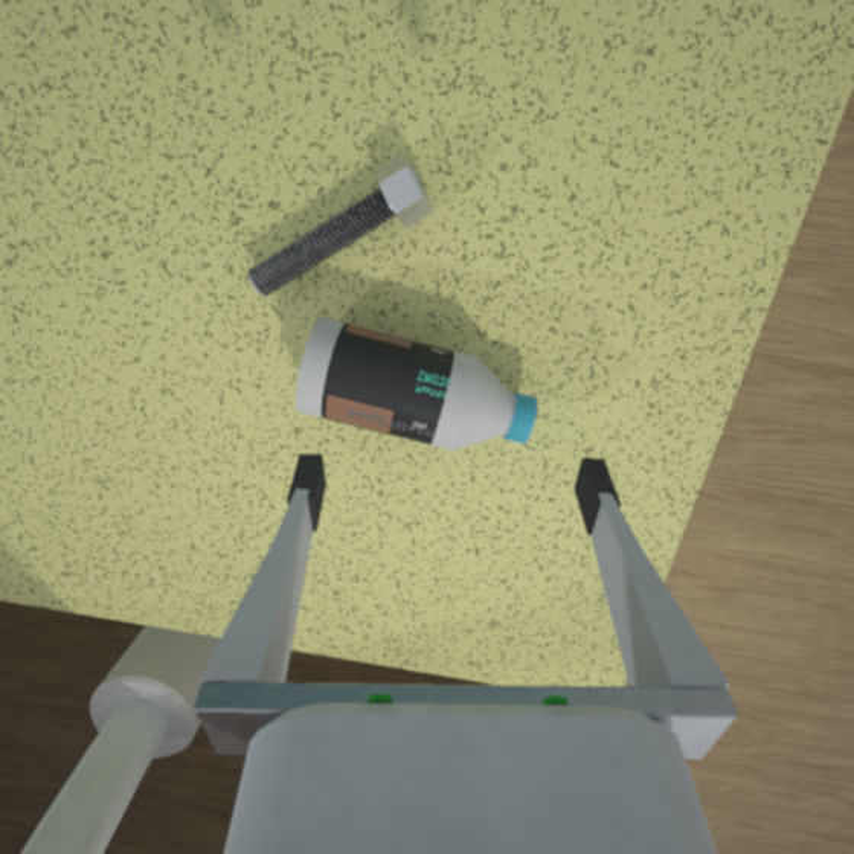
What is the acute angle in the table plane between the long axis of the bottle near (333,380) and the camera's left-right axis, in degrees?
14
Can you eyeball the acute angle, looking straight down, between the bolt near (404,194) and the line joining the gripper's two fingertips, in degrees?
31
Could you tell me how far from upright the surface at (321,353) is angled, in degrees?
58
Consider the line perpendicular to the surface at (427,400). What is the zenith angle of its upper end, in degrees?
11
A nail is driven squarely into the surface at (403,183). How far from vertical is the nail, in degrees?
0
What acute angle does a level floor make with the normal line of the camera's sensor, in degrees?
70
